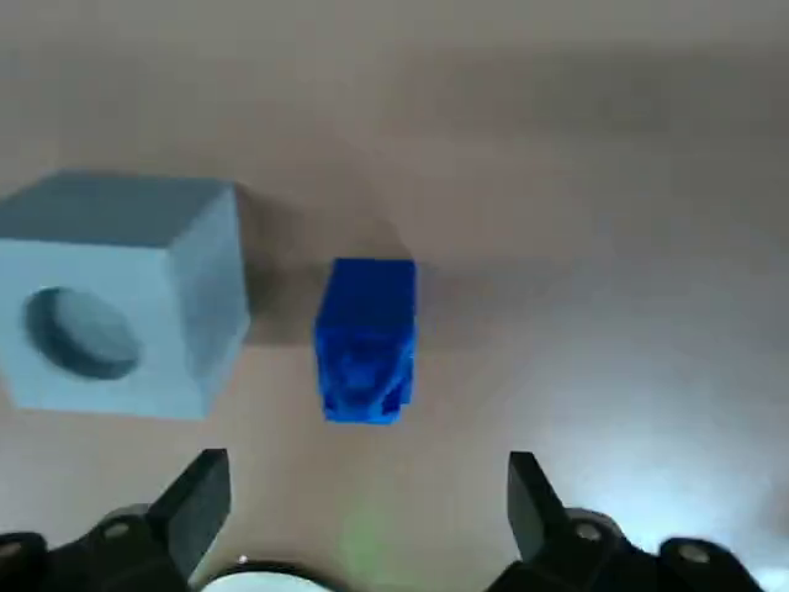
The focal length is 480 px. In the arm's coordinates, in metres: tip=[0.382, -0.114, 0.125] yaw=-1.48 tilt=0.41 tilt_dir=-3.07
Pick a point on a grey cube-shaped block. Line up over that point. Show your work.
Grey cube-shaped block: pixel (125, 311)
Spot straight below the gripper: (380, 354)
Offset right in the picture: about -0.104 m
Offset up in the picture: about 0.022 m
Picture right, in the arm's axes = (cos(yaw), sin(yaw)) = (cos(-1.48), sin(-1.48)) = (0.091, -0.996)
Picture up, in the arm's axes = (-sin(yaw), cos(yaw)) = (0.996, 0.091)
Move = offset right * picture right + offset up * picture up = -0.104 * (0.091, -0.996) + 0.022 * (0.996, 0.091) = (0.012, 0.106) m
Goal = tip + move = (0.382, -0.114) + (0.012, 0.106) = (0.394, -0.008) m
Distance to move = sqrt(0.012^2 + 0.106^2) = 0.107 m
Already lined up (within 0.02 m)? 0.107 >= 0.02, so no
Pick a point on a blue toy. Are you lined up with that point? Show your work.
Blue toy: pixel (365, 327)
Spot straight below the gripper: (380, 354)
Offset right in the picture: about -0.007 m
Offset up in the picture: about 0.007 m
Picture right, in the arm's axes = (cos(yaw), sin(yaw)) = (cos(-1.48), sin(-1.48)) = (0.091, -0.996)
Picture up, in the arm's axes = (-sin(yaw), cos(yaw)) = (0.996, 0.091)
Move = offset right * picture right + offset up * picture up = -0.007 * (0.091, -0.996) + 0.007 * (0.996, 0.091) = (0.006, 0.008) m
Goal = tip + move = (0.382, -0.114) + (0.006, 0.008) = (0.388, -0.106) m
Distance to move = sqrt(0.006^2 + 0.008^2) = 0.010 m
Lined up (within 0.02 m)? 0.010 < 0.02, so yes
